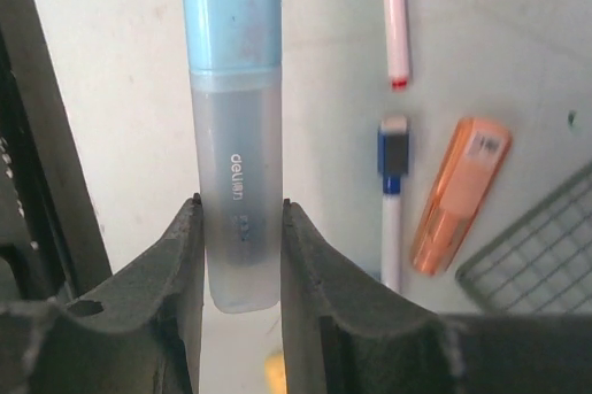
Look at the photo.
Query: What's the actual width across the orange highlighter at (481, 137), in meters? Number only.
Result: 0.025
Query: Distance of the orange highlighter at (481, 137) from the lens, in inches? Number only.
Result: 9.4
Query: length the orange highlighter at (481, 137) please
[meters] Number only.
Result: 0.085
